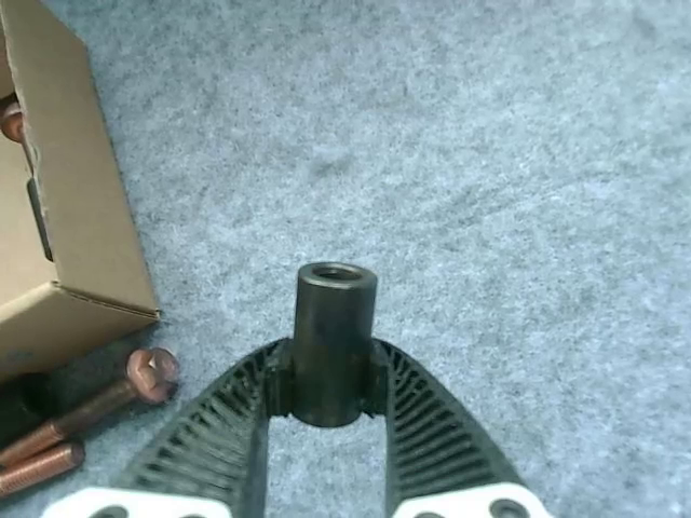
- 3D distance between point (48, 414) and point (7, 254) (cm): 8
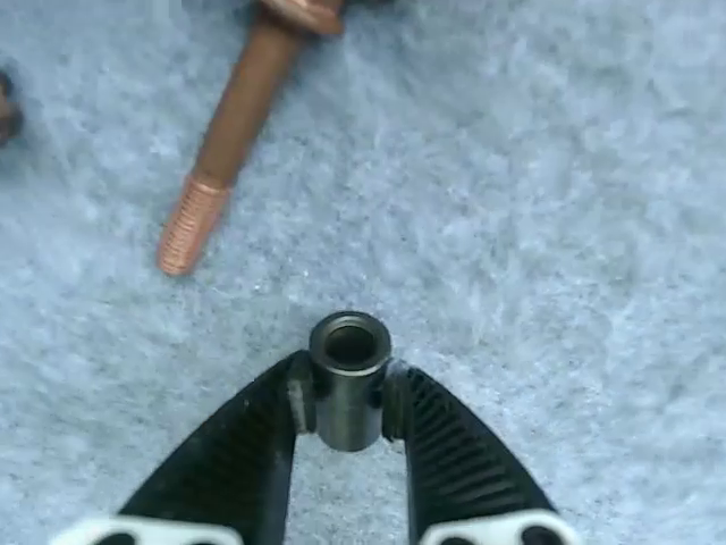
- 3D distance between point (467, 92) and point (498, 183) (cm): 2
